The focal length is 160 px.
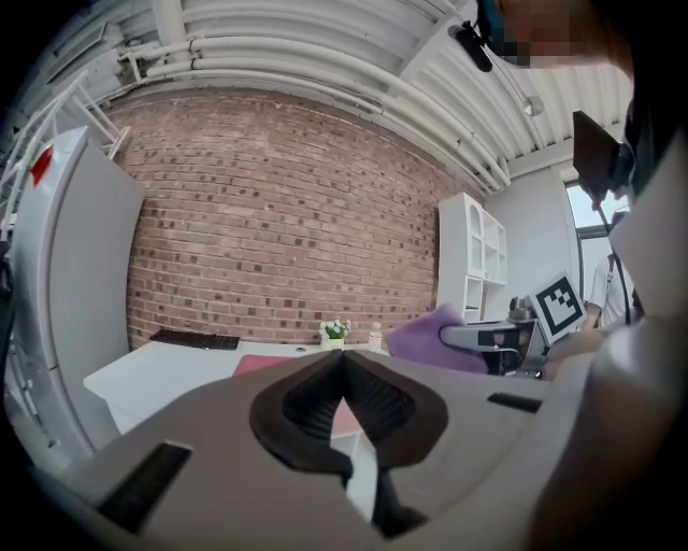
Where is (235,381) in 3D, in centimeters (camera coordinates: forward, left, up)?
(6.1, 5.1, -5.2)

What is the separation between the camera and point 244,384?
5.9 cm

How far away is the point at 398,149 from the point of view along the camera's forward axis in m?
1.215

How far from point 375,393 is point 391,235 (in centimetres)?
117.1

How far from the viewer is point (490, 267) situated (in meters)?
1.282

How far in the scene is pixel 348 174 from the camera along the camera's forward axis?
102.4 centimetres

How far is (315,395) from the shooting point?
74 mm

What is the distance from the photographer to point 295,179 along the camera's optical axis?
2.920 ft

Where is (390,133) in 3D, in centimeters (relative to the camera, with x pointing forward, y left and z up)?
(119.9, -44.9, 129.1)

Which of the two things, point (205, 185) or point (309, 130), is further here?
point (309, 130)

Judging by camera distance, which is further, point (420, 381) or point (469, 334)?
point (469, 334)

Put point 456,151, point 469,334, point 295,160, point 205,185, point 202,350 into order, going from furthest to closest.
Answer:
point 456,151 → point 295,160 → point 205,185 → point 202,350 → point 469,334

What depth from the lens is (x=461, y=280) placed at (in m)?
1.030

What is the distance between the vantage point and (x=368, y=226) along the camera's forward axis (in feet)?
3.500

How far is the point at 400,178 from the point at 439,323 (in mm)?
1359

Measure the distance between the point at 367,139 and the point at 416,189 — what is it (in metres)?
0.601

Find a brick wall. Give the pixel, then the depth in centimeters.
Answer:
(280, 216), 86.0 centimeters

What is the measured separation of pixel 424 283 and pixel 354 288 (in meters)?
0.645
